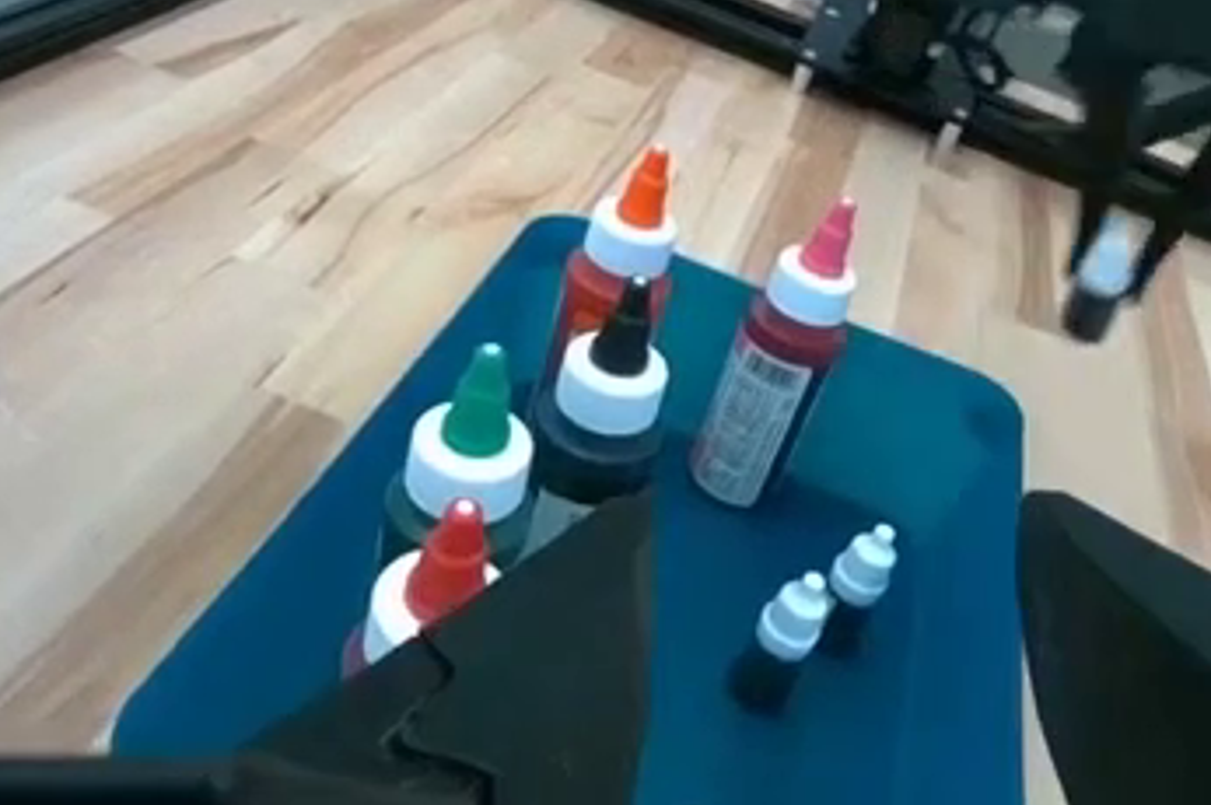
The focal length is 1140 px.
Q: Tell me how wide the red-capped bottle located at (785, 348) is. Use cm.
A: 3.1 cm
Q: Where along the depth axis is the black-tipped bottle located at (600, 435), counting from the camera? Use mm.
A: 296 mm
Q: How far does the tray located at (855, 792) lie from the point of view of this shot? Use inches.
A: 13.0 in
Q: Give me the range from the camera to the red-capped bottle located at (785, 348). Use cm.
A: 37.1 cm
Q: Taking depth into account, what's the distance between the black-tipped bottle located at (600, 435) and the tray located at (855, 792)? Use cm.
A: 13.3 cm
